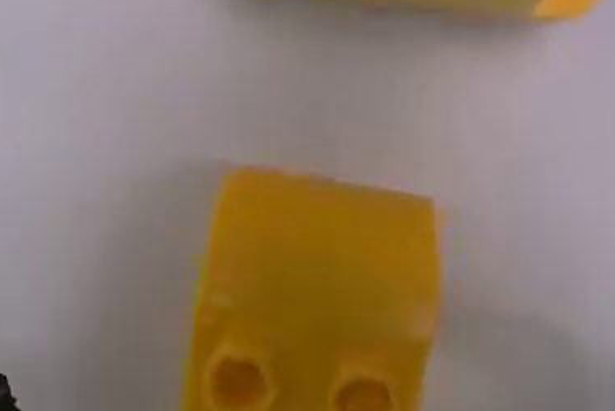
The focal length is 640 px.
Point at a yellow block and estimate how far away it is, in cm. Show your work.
Position in the image: (306, 307)
Opposite edges: (188, 358), (418, 397)
Size in the image = √((418 − 188)² + (397 − 358)²) = 233 px
Physical size ≈ 3.1 cm
Depth = focal length × physical size ÷ size in the image = 640 × 3.1 ÷ 233 = 8.5 cm
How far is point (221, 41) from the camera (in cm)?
9.9
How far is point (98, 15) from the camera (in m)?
0.099
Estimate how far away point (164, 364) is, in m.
0.107
